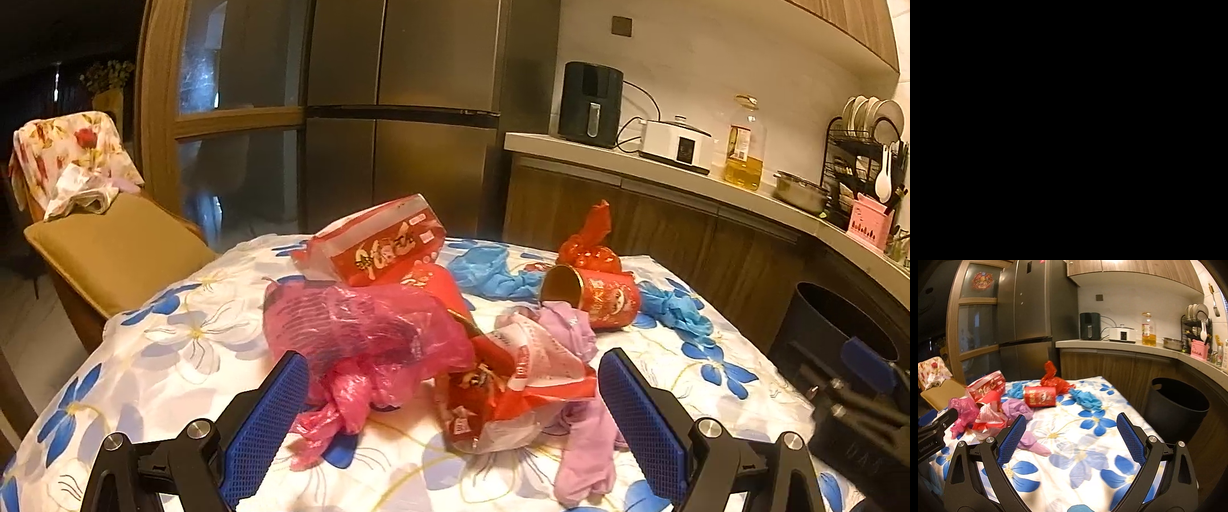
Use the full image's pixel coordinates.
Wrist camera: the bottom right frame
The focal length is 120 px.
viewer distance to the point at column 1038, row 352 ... 90.5 cm
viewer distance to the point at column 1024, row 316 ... 82.2 cm
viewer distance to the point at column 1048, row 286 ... 67.8 cm
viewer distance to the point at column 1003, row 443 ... 6.6 cm
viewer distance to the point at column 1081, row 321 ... 108.6 cm
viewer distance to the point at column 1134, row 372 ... 77.5 cm
